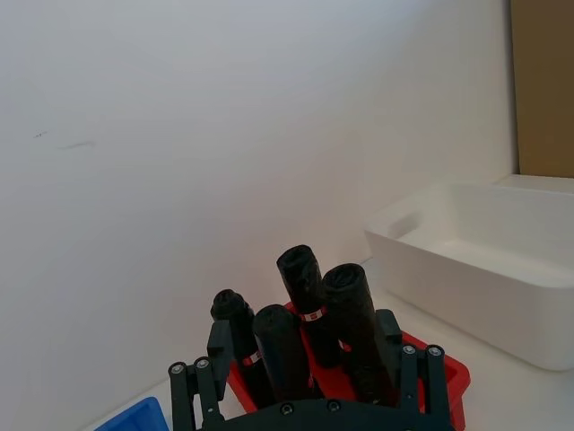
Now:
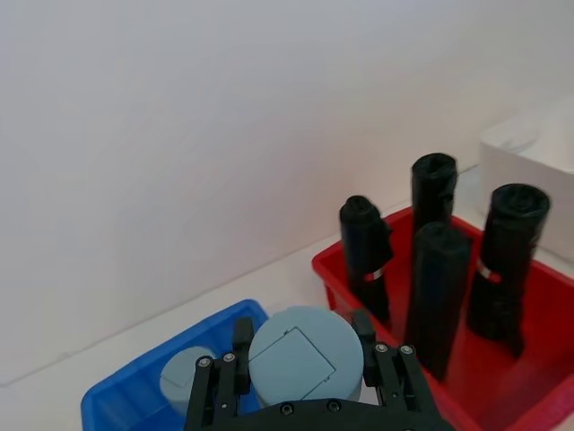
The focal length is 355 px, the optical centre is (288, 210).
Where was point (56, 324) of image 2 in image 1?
out of view
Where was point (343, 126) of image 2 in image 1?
[245, 230]
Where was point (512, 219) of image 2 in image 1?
[333, 294]
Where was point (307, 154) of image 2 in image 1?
[214, 258]
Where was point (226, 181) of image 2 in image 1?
[140, 290]
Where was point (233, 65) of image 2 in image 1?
[134, 196]
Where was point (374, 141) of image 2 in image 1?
[278, 239]
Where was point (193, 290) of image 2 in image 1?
[119, 398]
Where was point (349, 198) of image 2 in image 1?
[218, 293]
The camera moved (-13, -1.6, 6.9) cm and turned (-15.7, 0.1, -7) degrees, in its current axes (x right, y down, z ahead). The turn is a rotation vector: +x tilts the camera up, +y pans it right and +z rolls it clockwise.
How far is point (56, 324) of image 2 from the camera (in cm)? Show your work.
Match in image 1: out of view, so can't triangulate
Depth ≈ 39.4 cm
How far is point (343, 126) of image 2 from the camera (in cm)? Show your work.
Match in image 1: (245, 230)
Lens distortion: small
Corrected for the turn = (245, 230) rotated by (15.7, -0.1, 7) degrees = (247, 126)
Parallax in x = 247 - 343 = -96 px
Pixels from centre = 247 - 288 = -41 px
Depth = (focal length * move right - pixels from centre * move ahead) / parallax = (355 * (-13) - (-41) * 6.9) / (-96) = (-4615 - (-282.9)) / (-96) = -4332.1 / (-96) = 45.1 cm
